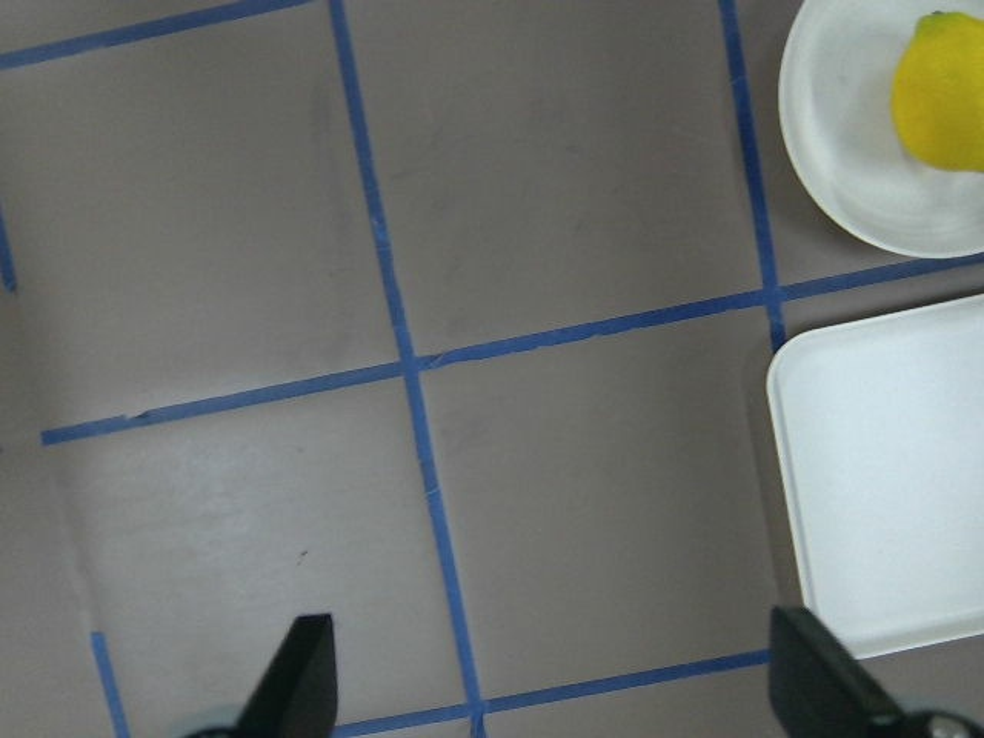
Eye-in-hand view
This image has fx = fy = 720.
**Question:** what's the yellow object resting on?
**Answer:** It's resting on a round white plate.

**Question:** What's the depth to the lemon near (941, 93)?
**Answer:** Roughly 38.5 centimetres

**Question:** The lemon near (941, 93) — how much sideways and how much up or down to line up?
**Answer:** Right: 22.9 centimetres, up: 18.1 centimetres

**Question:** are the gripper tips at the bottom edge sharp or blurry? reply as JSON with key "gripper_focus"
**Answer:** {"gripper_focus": "blurry"}

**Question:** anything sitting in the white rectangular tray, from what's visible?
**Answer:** No, it looks empty.

